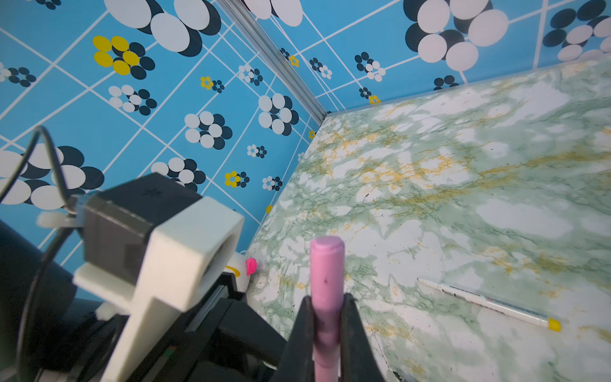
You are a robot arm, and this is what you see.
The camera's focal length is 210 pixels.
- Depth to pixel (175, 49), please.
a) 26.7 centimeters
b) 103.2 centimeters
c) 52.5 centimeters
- c) 52.5 centimeters
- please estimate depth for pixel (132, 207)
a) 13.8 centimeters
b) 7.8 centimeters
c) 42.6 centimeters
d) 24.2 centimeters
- b) 7.8 centimeters
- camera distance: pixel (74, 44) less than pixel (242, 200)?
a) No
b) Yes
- b) Yes
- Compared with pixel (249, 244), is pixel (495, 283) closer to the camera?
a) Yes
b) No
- a) Yes
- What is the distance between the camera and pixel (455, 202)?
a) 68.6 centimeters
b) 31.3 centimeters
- b) 31.3 centimeters
